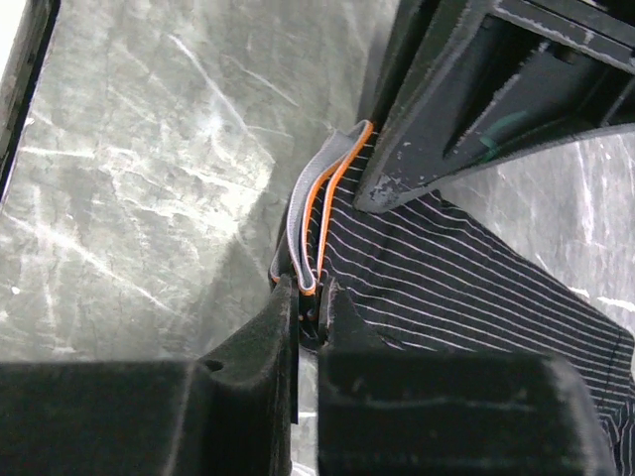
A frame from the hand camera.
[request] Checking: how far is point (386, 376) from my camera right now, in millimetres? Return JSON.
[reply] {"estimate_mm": 36}
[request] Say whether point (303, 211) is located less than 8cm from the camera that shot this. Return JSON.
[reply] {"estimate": false}
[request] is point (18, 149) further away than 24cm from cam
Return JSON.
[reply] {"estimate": false}
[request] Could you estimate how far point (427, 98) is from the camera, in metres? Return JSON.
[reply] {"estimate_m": 0.122}
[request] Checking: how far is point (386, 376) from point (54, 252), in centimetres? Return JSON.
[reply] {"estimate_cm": 12.1}
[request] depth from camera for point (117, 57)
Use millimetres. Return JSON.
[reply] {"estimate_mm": 134}
